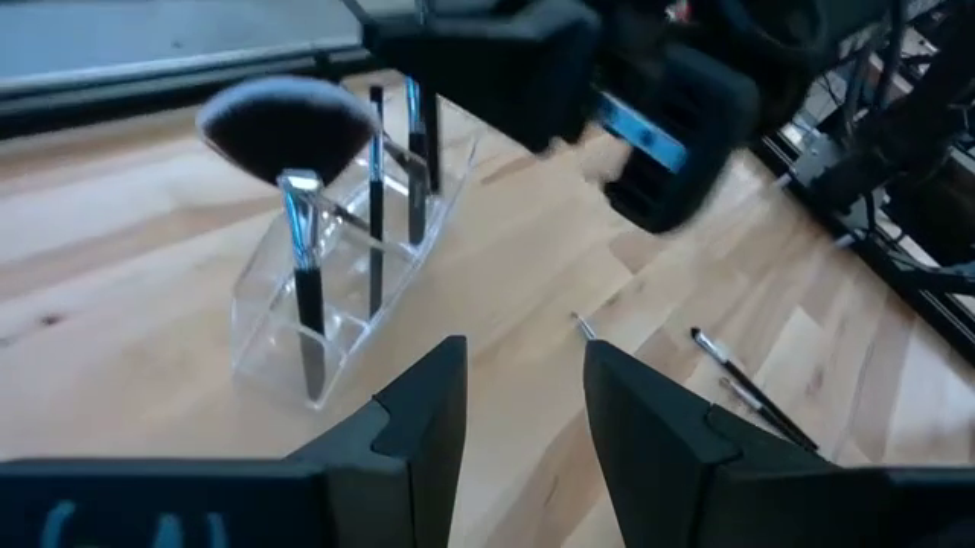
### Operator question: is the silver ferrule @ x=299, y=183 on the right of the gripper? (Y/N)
N

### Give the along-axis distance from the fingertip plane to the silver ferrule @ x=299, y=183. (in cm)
The silver ferrule @ x=299, y=183 is 11.7 cm ahead.

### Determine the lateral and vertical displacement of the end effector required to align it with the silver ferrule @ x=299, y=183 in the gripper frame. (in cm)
You'd move 9.3 cm left and 2.2 cm up.

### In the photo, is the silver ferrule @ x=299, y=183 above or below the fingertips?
The silver ferrule @ x=299, y=183 appears above the fingertips in the photo.

